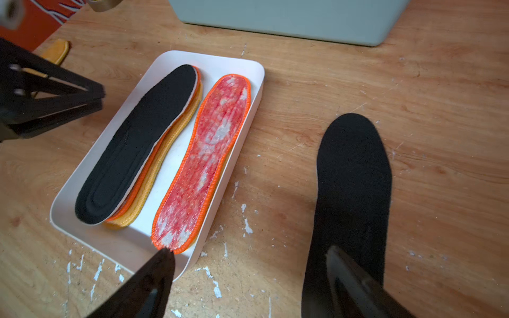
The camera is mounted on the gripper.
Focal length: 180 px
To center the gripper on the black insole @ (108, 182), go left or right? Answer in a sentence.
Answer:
To reach the black insole @ (108, 182), the hand has to go left.
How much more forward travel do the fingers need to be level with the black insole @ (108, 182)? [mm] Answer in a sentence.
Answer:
The approach depth from the fingertips to the black insole @ (108, 182) is about 123 mm.
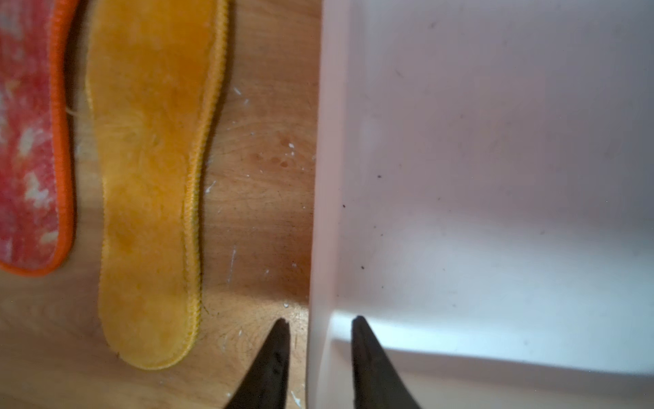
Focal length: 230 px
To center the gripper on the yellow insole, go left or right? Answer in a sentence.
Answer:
To reach the yellow insole, the hand has to go left.
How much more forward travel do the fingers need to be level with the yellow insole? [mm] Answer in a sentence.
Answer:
The approach depth from the fingertips to the yellow insole is about 82 mm.
